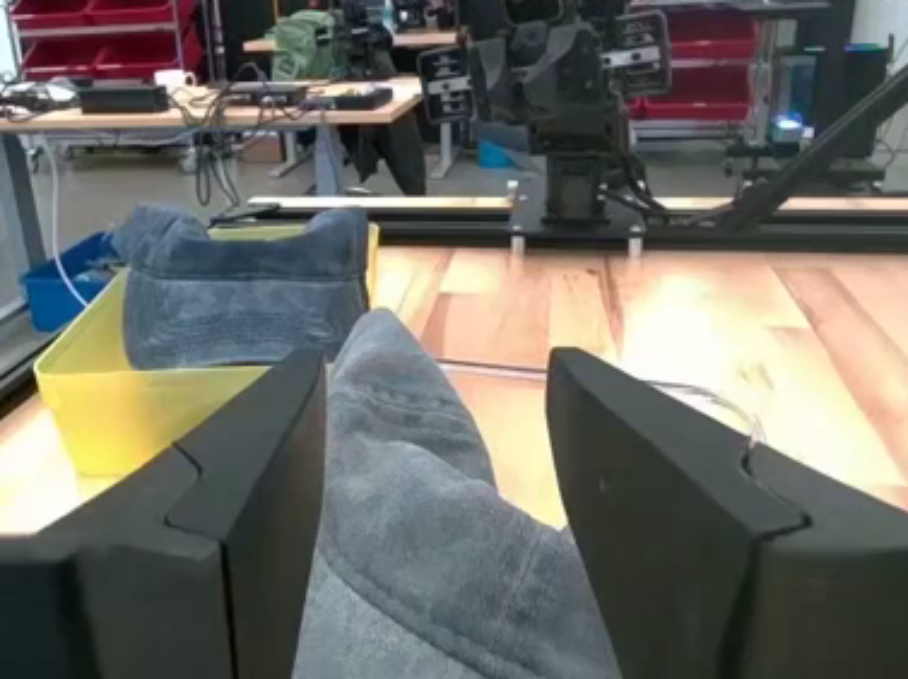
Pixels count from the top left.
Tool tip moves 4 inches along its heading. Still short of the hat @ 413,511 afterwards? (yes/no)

no

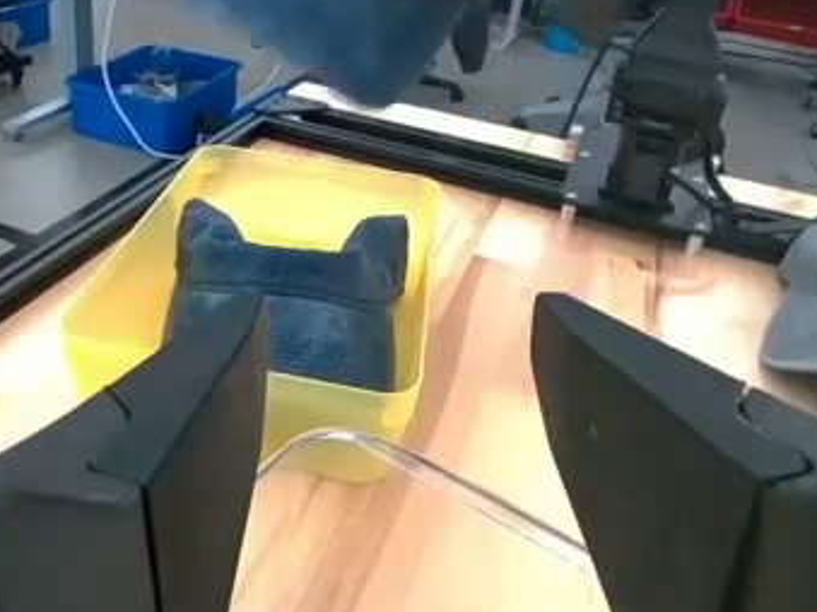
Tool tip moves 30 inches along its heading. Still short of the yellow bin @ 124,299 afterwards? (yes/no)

no

